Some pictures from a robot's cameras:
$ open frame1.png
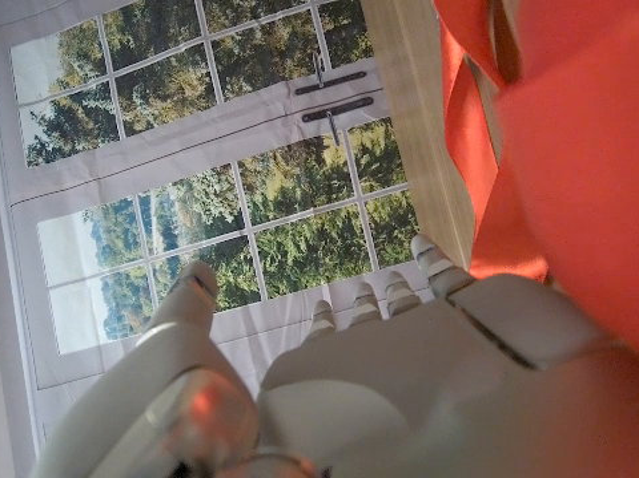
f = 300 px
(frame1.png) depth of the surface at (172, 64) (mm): 550
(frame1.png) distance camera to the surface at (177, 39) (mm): 551
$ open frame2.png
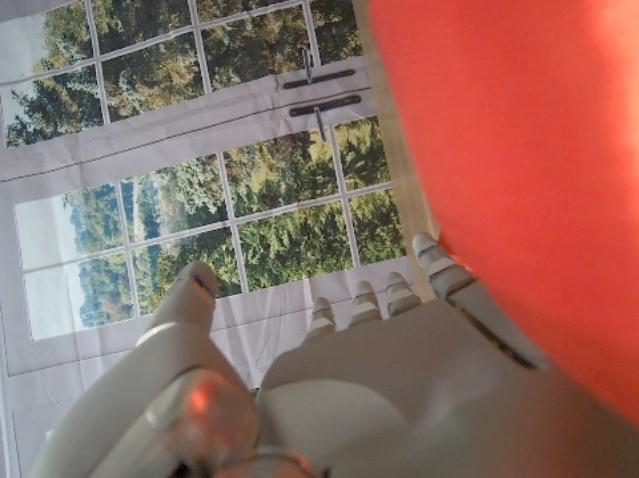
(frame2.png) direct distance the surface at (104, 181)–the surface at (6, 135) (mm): 211
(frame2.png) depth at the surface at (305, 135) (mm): 519
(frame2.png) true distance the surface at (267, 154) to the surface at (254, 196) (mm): 69
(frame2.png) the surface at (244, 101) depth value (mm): 525
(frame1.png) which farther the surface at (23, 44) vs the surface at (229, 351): surface at (23, 44)
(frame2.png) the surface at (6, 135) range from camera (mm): 551
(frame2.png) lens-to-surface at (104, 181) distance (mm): 538
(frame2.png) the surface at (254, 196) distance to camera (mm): 518
